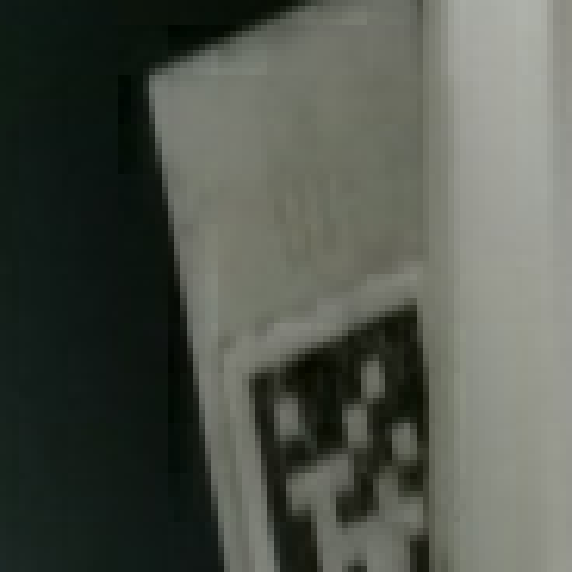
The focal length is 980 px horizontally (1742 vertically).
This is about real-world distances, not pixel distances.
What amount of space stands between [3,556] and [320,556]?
54 mm

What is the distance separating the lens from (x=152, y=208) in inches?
5.64

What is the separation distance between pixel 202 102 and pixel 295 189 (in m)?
0.012

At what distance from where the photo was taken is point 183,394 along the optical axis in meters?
0.143

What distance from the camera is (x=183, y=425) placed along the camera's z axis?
143 mm

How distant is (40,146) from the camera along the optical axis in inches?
5.67

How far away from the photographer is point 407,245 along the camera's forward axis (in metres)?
0.112

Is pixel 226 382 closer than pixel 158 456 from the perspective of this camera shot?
Yes

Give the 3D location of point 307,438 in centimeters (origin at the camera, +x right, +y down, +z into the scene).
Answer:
(0.2, 1.0, 11.3)

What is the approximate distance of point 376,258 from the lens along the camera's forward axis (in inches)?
4.42

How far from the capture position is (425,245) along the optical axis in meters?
0.112

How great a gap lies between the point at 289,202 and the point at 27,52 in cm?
4.9

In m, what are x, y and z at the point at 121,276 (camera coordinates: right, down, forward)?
(-0.023, -0.001, 0.143)

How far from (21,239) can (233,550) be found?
4.8cm

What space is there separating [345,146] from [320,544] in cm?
2.6

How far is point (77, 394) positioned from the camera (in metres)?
0.144

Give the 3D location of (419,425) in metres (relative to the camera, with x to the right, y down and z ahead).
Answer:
(0.015, 0.009, 0.112)

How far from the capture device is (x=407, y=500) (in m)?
0.112

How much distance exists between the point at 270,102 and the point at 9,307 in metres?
0.050
